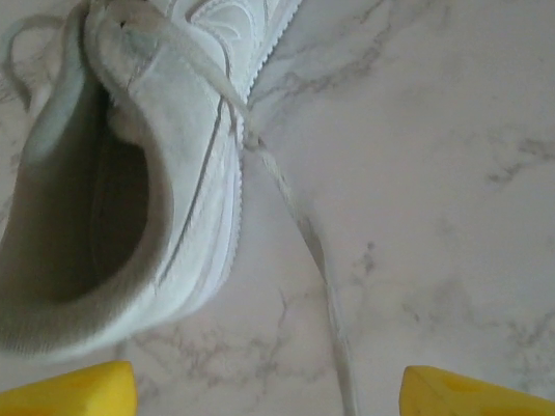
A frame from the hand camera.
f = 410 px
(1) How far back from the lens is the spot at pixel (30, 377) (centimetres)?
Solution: 24.9 cm.
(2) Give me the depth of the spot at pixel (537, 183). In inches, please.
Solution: 7.7 in.
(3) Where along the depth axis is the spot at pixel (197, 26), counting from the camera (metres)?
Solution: 0.146 m.
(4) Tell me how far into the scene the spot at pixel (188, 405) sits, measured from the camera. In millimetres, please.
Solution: 228 mm.
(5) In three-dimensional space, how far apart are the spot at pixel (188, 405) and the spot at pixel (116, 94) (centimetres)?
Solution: 17.8 cm.
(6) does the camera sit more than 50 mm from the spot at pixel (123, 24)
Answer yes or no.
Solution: Yes.
